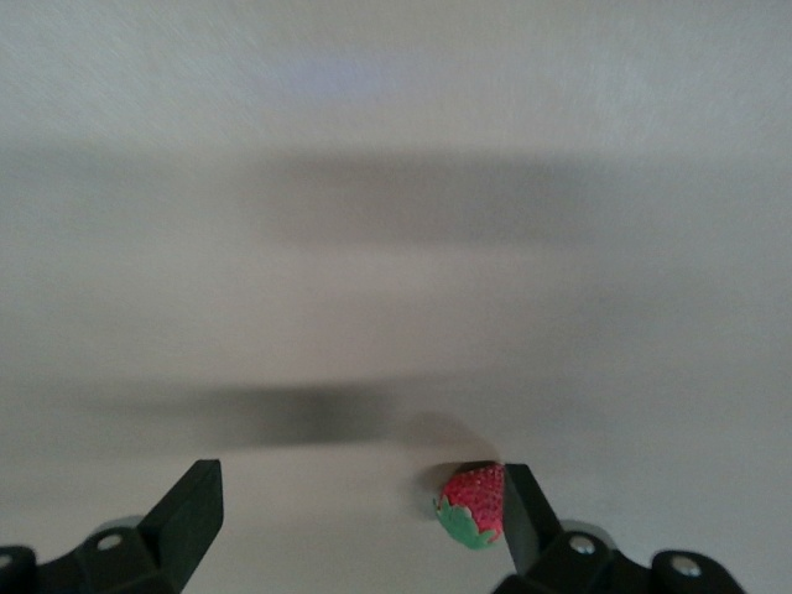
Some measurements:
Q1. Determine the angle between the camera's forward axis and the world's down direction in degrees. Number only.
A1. 21

